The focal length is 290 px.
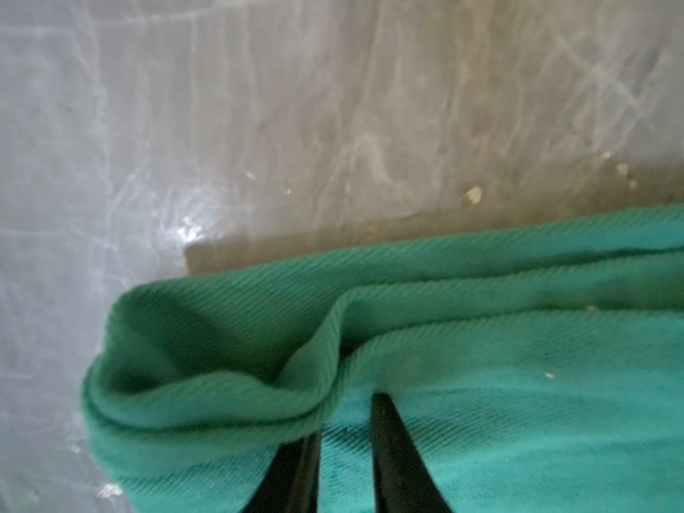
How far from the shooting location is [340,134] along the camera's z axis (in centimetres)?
6.6

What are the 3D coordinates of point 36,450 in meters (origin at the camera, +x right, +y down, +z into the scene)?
(-0.102, 0.060, 0.096)

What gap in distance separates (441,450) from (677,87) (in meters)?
0.108

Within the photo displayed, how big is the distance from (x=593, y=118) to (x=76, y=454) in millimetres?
178

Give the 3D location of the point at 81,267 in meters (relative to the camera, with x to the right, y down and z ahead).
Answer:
(-0.068, 0.003, 0.074)

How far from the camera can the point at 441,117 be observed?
0.065 meters

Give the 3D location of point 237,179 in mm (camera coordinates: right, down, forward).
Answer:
(-25, -17, 68)

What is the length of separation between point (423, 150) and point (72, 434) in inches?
5.32

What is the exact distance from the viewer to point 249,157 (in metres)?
0.067

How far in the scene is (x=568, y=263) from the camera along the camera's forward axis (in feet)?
0.249

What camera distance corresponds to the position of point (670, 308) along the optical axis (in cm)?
8.0

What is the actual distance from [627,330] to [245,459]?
0.111 meters

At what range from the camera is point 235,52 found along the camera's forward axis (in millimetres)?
59

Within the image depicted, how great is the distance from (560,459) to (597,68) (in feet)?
0.368

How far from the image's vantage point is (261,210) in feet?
0.234

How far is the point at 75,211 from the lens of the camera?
69 mm

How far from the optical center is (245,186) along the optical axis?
0.227 feet

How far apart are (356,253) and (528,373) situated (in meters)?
0.061
